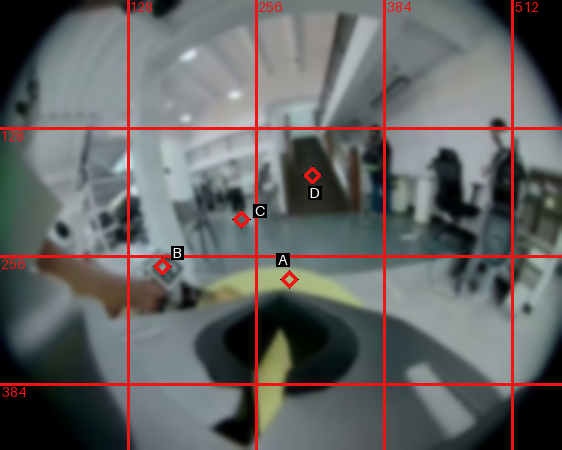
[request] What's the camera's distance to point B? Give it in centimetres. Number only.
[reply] 22
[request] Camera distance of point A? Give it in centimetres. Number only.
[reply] 48
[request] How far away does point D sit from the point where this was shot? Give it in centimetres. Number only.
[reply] 343
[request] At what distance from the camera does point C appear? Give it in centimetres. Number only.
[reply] 313
